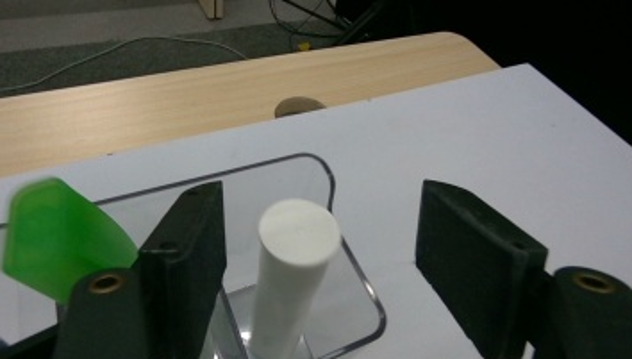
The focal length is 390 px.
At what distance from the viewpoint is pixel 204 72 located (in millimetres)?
339

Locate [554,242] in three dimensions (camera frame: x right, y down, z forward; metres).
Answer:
(0.157, 0.041, 0.266)

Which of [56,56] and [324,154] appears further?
[56,56]

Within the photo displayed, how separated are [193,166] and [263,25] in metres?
1.472

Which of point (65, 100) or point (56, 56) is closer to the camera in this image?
point (65, 100)

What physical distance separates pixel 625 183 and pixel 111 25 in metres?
1.575

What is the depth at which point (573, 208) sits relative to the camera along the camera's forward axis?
290 millimetres

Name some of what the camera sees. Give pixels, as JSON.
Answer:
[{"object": "clear plastic holder", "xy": [359, 277]}, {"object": "plain white cylinder", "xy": [291, 270]}]

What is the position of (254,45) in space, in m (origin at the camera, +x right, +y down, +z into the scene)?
(-0.239, -0.516, 1.483)

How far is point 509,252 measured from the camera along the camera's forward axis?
0.226 feet

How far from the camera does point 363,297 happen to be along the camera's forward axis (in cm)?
12.3

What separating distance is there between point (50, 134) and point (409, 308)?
0.266 m

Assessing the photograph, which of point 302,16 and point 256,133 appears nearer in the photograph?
point 256,133

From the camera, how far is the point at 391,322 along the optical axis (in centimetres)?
20.9

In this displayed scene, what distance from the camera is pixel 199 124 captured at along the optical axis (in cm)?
29.8

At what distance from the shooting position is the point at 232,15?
1.580 m

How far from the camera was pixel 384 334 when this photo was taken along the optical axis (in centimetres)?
20.4

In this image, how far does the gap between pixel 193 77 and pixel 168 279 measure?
11.74 inches
